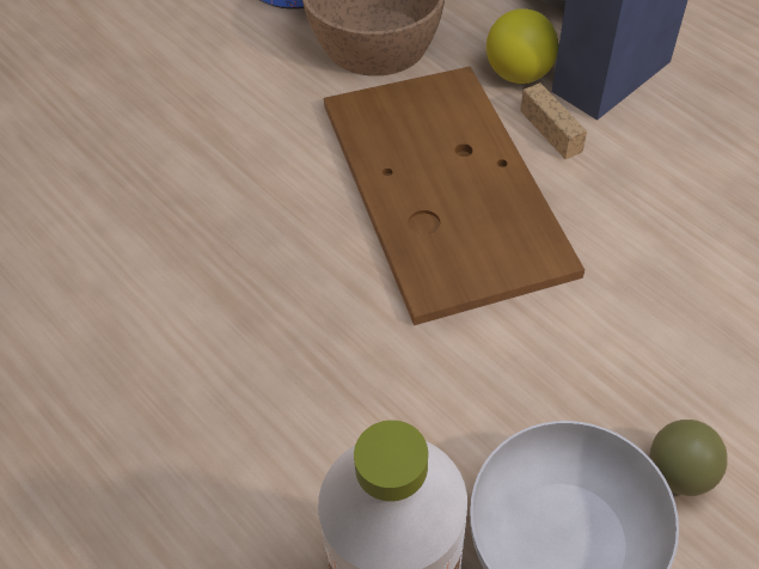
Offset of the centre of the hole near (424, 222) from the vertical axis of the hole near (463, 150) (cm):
8
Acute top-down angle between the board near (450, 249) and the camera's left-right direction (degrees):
73
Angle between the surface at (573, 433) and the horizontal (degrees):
82
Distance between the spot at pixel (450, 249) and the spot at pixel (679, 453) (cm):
21
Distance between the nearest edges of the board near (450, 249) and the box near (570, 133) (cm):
2
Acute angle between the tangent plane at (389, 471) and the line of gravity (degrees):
90
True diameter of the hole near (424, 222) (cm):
2
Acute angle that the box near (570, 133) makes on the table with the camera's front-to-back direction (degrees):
26
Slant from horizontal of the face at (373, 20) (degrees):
0
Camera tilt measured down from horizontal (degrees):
53
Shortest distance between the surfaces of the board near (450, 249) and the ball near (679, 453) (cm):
13
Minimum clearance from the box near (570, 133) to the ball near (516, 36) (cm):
1
